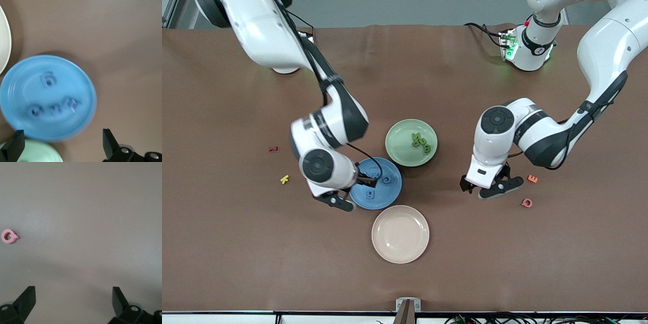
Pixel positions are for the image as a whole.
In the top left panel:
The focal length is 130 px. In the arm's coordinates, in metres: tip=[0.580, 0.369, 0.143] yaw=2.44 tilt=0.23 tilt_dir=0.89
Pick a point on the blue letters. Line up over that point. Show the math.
Blue letters: pixel (55, 110)
Going straight down, the gripper lands at: (66, 89)
Error right in the image ≈ -0.025 m
Error up in the image ≈ -0.049 m
Image right, in the arm's axes = (cos(yaw), sin(yaw)) = (cos(2.44), sin(2.44)) = (-0.764, 0.645)
Image up, in the arm's axes = (-sin(yaw), cos(yaw)) = (-0.645, -0.764)
Move = error right * image right + error up * image up = -0.025 * (-0.764, 0.645) + (-0.049) * (-0.645, -0.764) = (0.051, 0.021) m
Target = tip + move = (0.580, 0.369) + (0.051, 0.021) = (0.631, 0.390) m
Length of the move = sqrt(0.051^2 + 0.021^2) = 0.055 m
Lined up before the move (within 0.02 m)? 0.055 >= 0.02, so no
